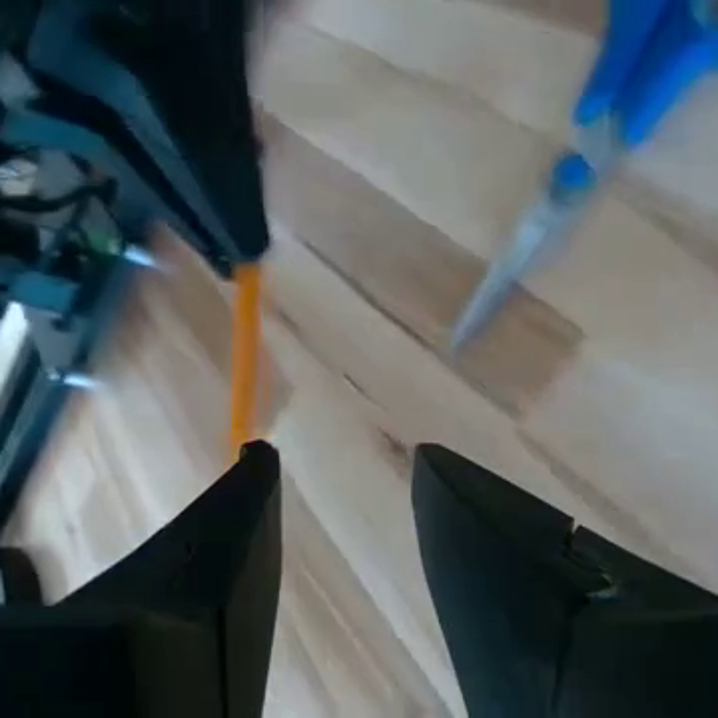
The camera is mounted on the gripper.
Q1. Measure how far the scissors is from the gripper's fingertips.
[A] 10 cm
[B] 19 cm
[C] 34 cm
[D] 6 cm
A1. B

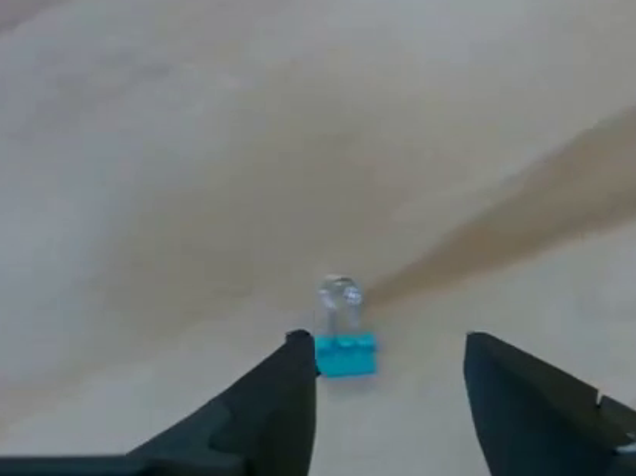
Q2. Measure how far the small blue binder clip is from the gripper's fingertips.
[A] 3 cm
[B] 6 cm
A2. A

